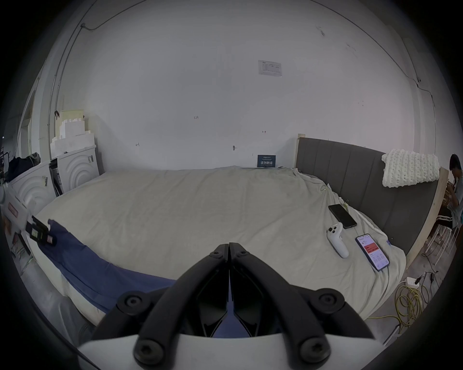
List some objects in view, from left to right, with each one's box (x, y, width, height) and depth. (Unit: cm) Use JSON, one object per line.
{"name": "dark blue box", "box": [257, 155, 19, 13], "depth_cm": 125.7}
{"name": "white game controller", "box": [327, 222, 22, 36], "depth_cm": 35.0}
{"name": "smartphone", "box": [328, 204, 29, 25], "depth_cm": 44.4}

